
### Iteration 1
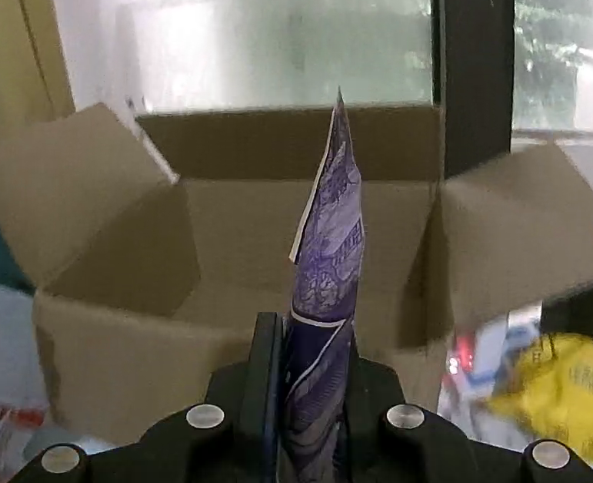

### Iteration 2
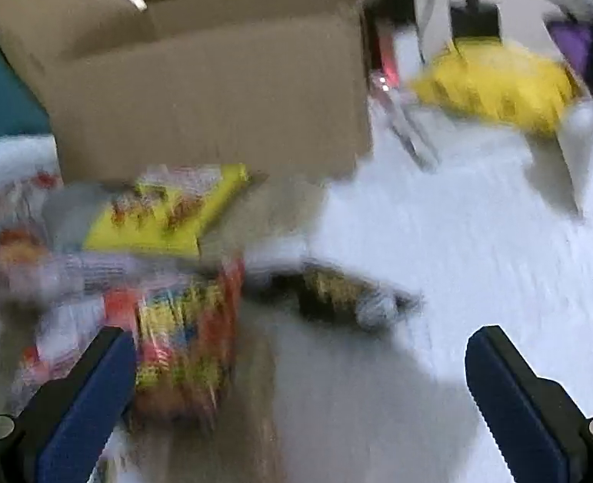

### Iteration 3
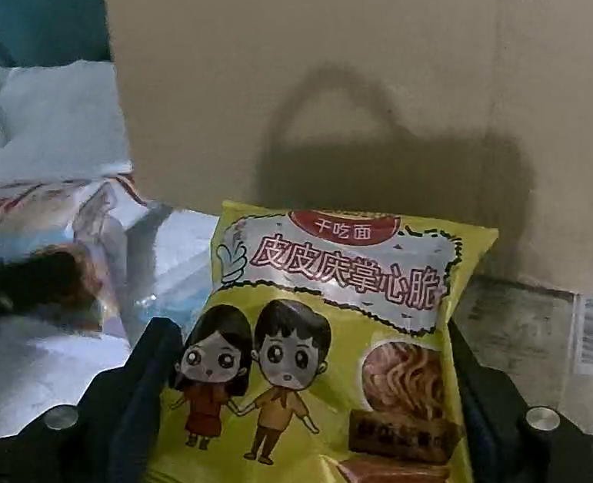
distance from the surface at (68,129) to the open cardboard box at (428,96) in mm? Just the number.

311

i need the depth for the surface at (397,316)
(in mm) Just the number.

98

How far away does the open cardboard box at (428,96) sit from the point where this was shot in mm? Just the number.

136

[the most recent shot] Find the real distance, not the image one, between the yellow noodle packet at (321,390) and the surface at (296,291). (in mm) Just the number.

23

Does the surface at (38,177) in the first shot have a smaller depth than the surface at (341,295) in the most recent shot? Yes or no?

no

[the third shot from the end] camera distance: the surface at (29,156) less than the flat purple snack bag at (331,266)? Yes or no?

no

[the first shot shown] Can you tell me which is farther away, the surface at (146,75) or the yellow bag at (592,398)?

surface at (146,75)

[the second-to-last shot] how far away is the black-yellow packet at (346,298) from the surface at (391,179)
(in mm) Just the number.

146

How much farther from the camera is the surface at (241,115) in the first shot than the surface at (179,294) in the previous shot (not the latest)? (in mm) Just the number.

129

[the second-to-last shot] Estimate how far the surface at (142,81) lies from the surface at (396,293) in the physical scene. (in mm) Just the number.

246

